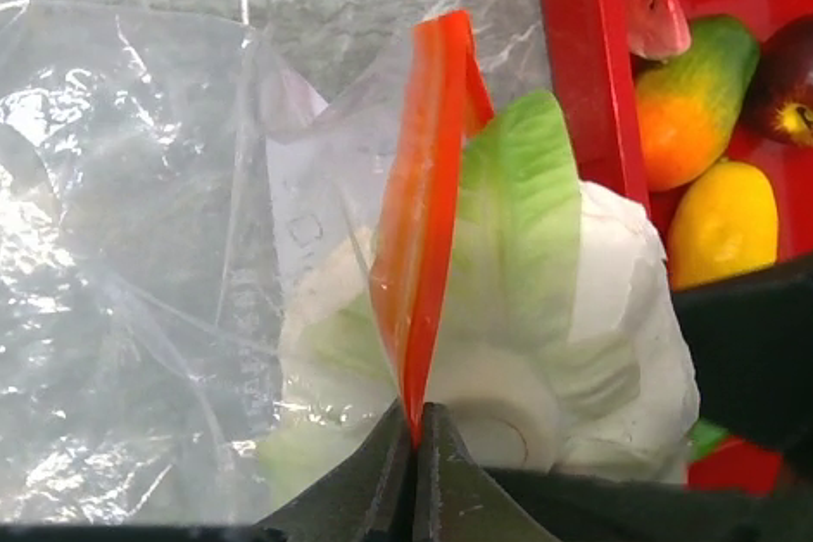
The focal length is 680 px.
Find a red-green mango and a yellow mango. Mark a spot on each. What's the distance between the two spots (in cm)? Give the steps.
Red-green mango: at (693, 90), depth ≈ 35.5 cm
Yellow mango: at (727, 220), depth ≈ 38.0 cm
Difference in the image plane ≈ 7.0 cm
Depth difference = 38.0 − 35.5 = 2.5 cm
Total distance = √(difference in the image plane² + depth difference²) = √(7.0² + 2.5²) = 7.4 cm
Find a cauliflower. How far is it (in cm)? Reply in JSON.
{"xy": [591, 315], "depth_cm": 15.2}
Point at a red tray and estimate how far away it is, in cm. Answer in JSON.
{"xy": [582, 38], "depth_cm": 34.2}
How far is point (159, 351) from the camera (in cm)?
31.6
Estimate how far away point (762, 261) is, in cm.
38.5
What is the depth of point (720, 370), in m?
0.20
